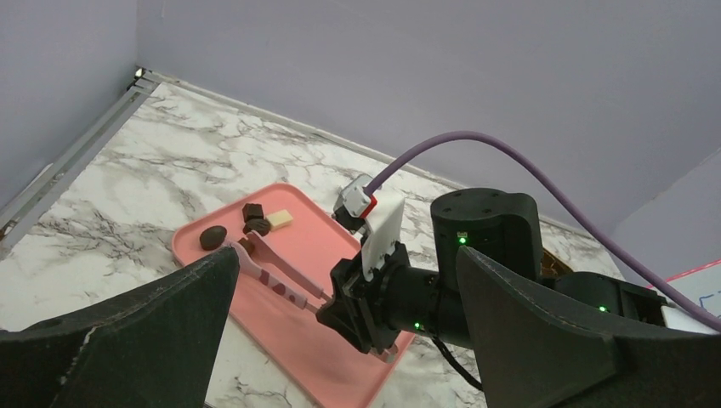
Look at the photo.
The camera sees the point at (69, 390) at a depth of 6.3 centimeters.
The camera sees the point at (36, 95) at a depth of 42.5 centimeters.
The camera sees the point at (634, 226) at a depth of 96.0 centimeters.
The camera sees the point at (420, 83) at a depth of 70.8 centimeters.
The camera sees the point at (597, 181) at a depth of 88.8 centimeters.
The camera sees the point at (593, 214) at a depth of 96.4 centimeters.
